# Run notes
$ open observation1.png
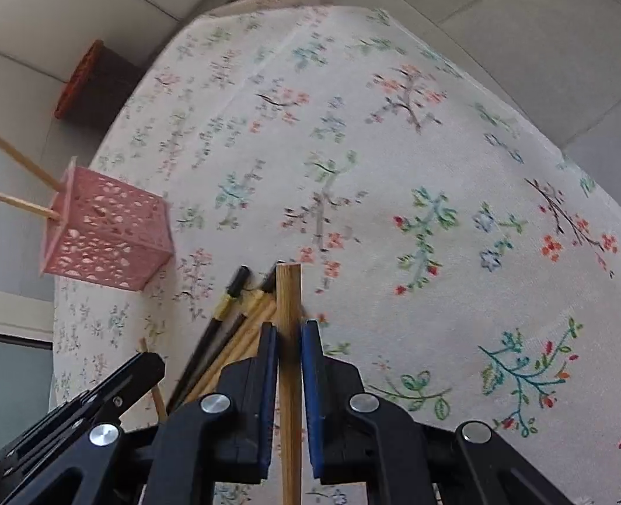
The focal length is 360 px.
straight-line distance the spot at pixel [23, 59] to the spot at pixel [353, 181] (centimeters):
124
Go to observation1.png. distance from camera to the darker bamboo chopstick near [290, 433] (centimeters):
13
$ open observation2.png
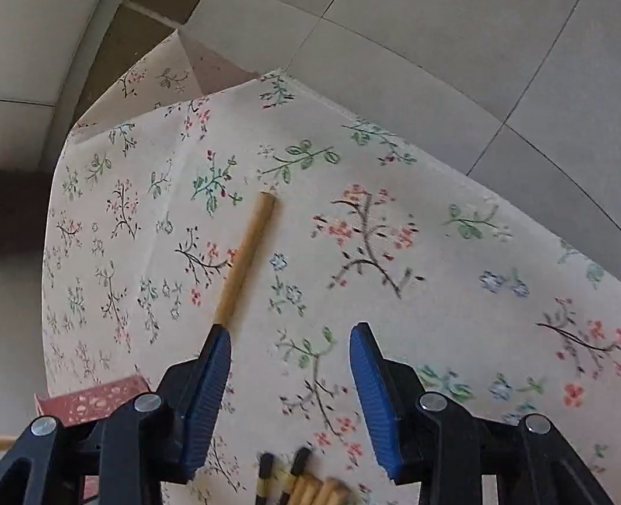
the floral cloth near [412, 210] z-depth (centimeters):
16
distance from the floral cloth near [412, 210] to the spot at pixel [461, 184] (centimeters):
3
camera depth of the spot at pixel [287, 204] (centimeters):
18
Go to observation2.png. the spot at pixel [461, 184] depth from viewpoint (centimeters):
17
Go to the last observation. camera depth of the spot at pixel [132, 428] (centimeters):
6
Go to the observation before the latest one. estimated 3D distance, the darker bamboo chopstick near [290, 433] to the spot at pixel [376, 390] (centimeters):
6
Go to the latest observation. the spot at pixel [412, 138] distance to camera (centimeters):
40
